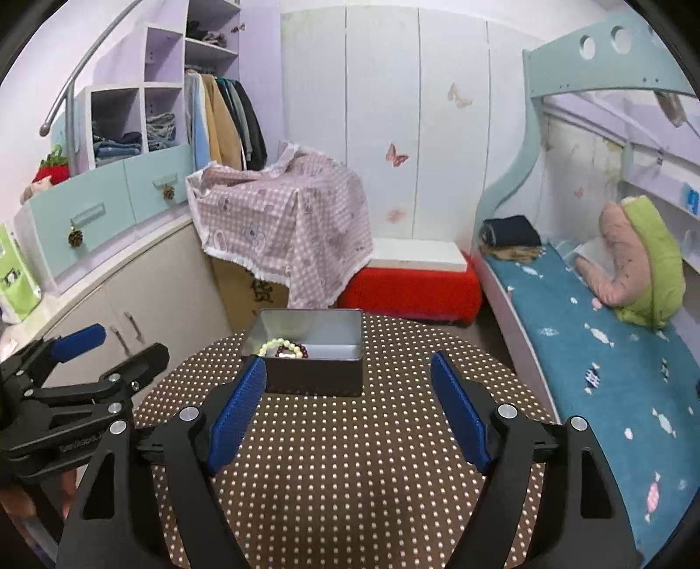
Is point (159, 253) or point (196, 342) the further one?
point (196, 342)

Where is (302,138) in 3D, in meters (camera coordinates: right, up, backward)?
(-0.245, 0.878, -1.364)

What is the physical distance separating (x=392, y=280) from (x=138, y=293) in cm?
112.1

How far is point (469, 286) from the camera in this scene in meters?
1.30

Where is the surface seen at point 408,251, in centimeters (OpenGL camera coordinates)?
(34.7, 22.2, -144.4)

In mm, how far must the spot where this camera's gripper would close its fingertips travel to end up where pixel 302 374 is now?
188

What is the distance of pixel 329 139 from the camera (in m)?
1.35

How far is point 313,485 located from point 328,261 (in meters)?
0.85

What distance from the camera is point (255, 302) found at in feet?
3.58

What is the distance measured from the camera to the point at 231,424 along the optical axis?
3.03 inches

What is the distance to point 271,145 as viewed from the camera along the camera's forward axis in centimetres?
133.1

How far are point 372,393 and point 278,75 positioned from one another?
1597mm

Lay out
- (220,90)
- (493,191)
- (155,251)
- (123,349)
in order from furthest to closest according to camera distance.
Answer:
(493,191) → (220,90) → (155,251) → (123,349)

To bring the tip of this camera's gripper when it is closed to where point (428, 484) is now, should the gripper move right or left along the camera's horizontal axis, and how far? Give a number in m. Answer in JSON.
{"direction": "right", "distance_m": 0.083}

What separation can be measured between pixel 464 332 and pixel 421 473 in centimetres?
133.8

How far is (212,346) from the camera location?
39.8 cm

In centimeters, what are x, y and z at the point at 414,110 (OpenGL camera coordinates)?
(37.5, 98.0, -119.4)

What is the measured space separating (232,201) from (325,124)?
0.82m

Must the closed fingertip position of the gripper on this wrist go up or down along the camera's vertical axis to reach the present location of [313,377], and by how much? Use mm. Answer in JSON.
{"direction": "down", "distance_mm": 63}

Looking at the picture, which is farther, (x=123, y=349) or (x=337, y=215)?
(x=337, y=215)

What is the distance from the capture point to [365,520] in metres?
0.19

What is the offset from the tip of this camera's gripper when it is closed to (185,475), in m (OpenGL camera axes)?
(-0.042, -0.011, 0.081)

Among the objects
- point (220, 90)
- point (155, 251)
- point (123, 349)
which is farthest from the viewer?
point (220, 90)

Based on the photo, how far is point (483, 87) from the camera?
102.2 centimetres

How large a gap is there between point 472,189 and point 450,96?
1.824 feet

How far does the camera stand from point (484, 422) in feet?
0.23

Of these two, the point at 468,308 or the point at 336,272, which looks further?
the point at 468,308
